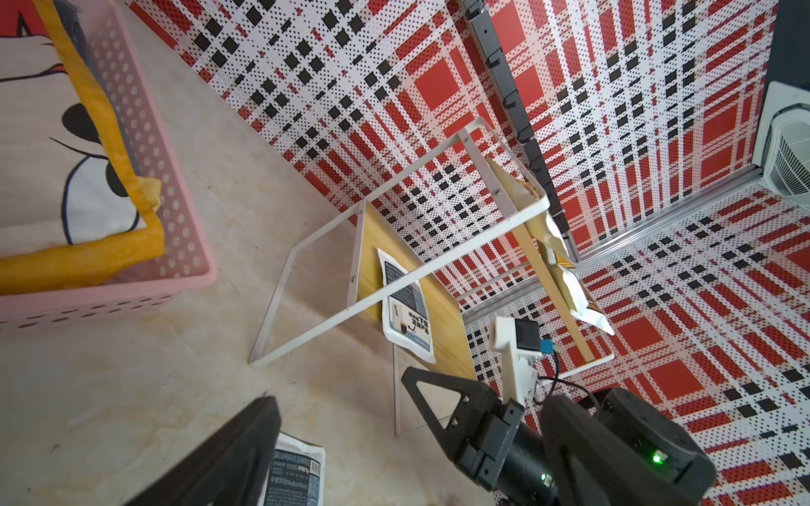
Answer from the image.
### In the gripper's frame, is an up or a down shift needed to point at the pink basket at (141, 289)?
It's down in the gripper's frame.

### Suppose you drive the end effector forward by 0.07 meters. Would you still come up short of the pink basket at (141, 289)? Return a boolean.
true

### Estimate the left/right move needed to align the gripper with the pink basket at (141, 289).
I'd say 196 millimeters left.

